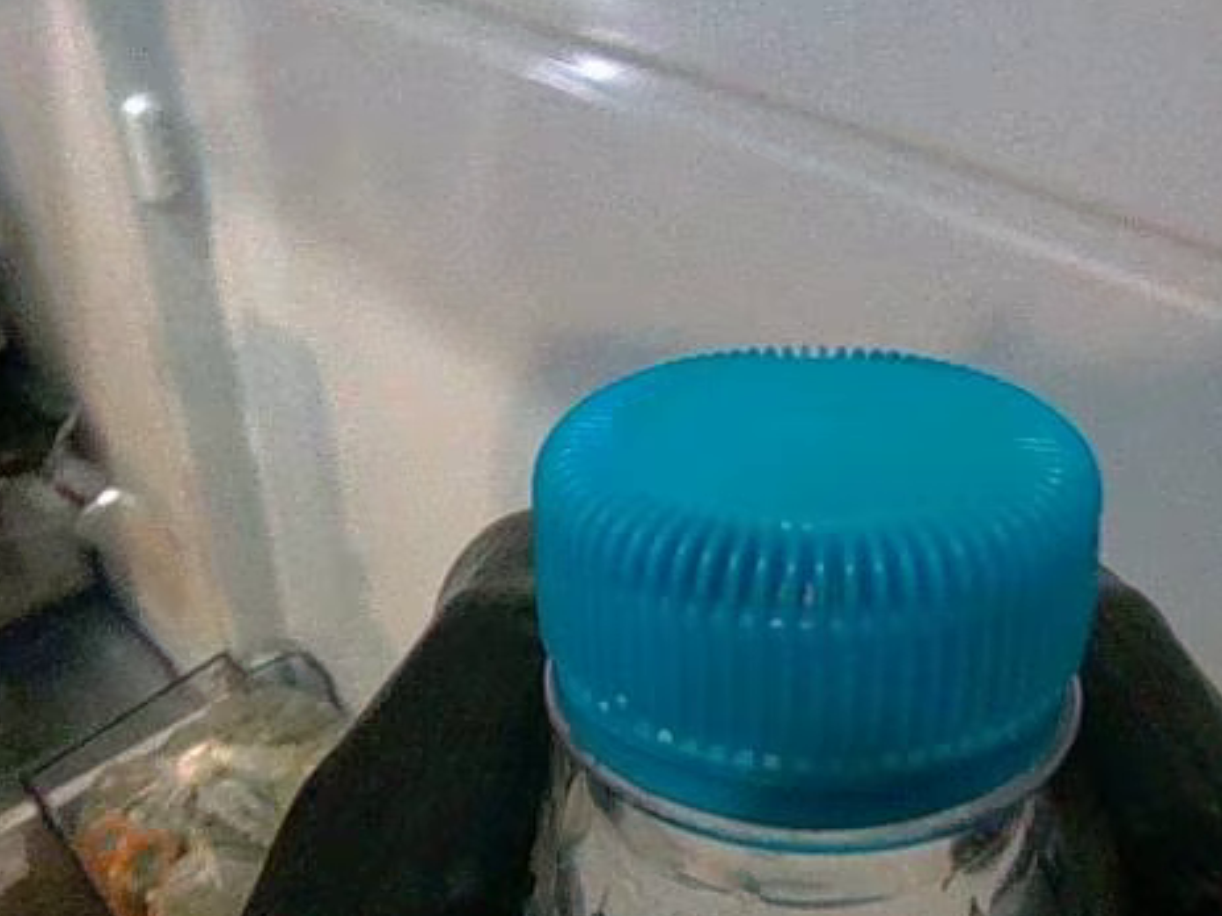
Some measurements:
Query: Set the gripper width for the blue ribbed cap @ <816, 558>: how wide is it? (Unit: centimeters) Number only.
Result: 3.2
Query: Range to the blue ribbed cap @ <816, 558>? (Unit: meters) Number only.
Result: 0.056
